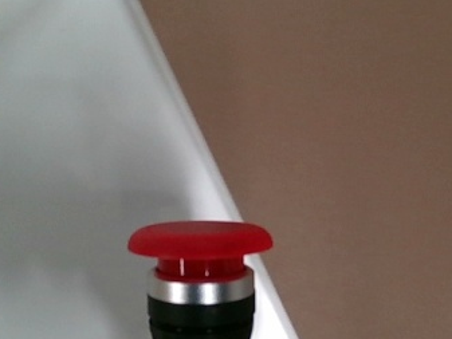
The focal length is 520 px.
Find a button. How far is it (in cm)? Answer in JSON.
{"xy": [201, 241], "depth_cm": 14.1}
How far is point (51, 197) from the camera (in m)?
0.223
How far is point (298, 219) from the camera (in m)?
0.366
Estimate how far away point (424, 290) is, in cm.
37.8
